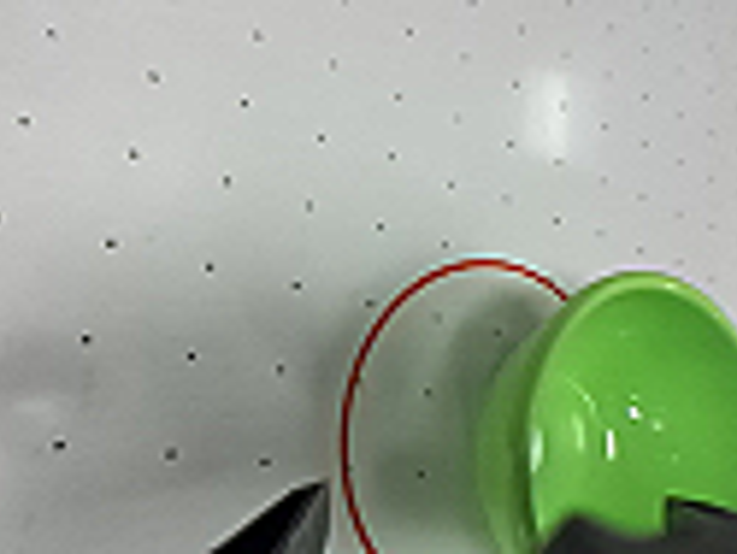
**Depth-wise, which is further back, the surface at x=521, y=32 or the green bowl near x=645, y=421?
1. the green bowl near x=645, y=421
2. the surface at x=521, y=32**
2

